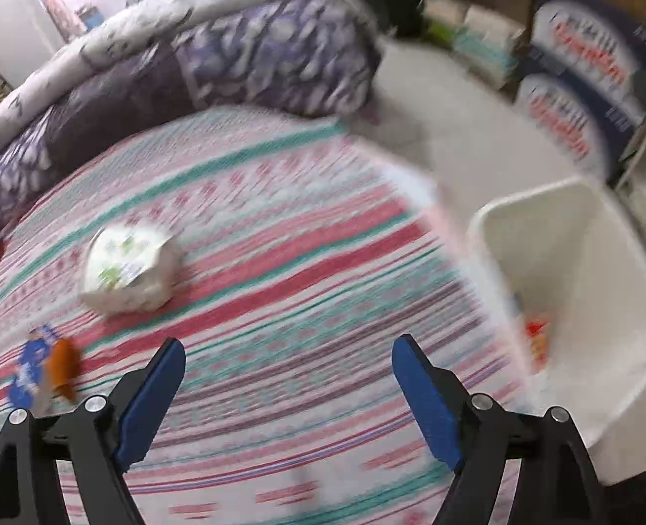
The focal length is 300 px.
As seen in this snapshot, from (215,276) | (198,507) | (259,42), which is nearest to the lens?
(198,507)

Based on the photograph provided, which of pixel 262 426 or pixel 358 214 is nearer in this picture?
pixel 262 426

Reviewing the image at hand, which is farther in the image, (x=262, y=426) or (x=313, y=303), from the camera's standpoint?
(x=313, y=303)

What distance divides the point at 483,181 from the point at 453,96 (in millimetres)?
347

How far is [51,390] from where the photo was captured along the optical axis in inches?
7.23

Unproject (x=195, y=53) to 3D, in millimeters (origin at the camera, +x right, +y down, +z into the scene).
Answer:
(-173, -302, 332)

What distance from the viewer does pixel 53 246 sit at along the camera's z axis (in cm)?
25.9

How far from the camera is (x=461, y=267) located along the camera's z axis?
211mm

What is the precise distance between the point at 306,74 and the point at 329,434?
427 millimetres

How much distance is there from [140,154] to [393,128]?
0.578 meters

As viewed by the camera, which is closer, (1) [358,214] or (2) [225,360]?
(2) [225,360]

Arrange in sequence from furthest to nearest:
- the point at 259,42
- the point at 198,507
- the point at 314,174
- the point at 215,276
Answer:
the point at 259,42, the point at 314,174, the point at 215,276, the point at 198,507

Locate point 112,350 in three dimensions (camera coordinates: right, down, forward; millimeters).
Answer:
(-176, 76, 206)

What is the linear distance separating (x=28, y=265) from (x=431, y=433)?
0.452 metres

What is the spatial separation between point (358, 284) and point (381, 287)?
0.65 inches

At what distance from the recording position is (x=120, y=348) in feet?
0.677

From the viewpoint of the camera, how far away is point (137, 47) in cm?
33.0

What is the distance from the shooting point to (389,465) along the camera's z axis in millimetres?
154

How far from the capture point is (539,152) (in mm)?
613

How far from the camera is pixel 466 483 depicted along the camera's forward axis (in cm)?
4.7

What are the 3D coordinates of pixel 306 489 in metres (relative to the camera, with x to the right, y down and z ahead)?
(-0.006, 0.142, 0.152)

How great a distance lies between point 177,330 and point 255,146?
0.663 ft

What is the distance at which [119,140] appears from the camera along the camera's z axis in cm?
35.3
